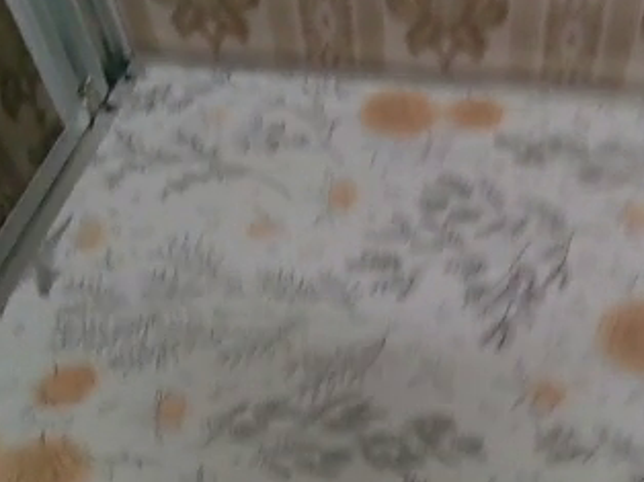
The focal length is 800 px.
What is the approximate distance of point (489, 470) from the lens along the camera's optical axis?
0.283 m

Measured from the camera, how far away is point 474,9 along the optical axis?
443 mm

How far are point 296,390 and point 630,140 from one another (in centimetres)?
21.5

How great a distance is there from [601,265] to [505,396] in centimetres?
8.3

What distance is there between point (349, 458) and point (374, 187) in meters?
0.145

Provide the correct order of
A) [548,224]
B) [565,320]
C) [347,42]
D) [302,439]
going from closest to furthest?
[302,439] < [565,320] < [548,224] < [347,42]

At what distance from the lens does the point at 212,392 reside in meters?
0.322

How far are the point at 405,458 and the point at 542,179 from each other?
164 millimetres

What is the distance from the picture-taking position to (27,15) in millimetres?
464

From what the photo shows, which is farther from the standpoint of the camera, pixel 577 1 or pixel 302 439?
pixel 577 1

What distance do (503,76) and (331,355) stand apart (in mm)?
225

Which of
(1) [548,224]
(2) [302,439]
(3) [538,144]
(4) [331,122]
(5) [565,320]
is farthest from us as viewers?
(4) [331,122]

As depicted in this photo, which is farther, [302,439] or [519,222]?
[519,222]

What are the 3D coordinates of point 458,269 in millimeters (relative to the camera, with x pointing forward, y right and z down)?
(351, 61, 13)

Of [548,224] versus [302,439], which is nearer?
[302,439]

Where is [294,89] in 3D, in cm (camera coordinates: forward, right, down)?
(45.2, -1.4, -8.3)

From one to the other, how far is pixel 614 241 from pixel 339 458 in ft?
0.528

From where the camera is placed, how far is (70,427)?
31.9 centimetres

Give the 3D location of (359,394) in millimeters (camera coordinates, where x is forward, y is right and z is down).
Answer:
(313, 15, 61)

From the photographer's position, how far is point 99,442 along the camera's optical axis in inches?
12.33

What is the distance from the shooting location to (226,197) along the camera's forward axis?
1.306ft

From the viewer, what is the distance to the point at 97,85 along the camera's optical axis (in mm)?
489

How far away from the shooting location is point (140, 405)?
0.322 meters
